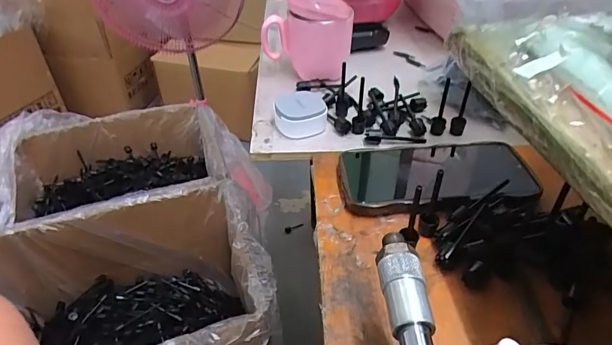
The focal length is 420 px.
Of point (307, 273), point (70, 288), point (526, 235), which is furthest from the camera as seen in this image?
point (307, 273)

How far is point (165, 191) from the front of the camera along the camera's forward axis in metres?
0.775

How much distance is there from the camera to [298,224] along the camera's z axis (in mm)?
1308

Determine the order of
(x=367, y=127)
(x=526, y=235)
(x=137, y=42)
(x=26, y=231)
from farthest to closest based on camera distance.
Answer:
1. (x=137, y=42)
2. (x=26, y=231)
3. (x=367, y=127)
4. (x=526, y=235)

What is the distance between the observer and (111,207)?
753 mm

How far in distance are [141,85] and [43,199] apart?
0.934 meters

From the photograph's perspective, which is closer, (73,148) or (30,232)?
(30,232)

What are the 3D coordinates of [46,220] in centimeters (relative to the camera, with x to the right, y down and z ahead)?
(-44.7, 8.2, 72.2)

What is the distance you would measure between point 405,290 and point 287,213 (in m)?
1.151

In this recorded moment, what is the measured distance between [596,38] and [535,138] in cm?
9.4

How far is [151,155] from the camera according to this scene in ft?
3.460

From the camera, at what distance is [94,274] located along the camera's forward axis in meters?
0.819

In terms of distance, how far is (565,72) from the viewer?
23.5 centimetres

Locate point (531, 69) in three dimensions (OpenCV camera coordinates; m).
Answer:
(0.131, -0.060, 0.249)

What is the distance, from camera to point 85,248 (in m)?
0.770

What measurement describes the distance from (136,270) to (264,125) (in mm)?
527

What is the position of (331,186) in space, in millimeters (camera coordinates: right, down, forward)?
(23, 12, 386)

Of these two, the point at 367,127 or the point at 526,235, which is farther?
the point at 367,127

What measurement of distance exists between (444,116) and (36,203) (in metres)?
0.941

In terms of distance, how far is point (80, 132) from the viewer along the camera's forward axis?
992 mm

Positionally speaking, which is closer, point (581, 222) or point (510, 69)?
point (510, 69)

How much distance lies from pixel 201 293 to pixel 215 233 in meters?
0.139

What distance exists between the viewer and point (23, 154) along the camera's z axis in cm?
96.2
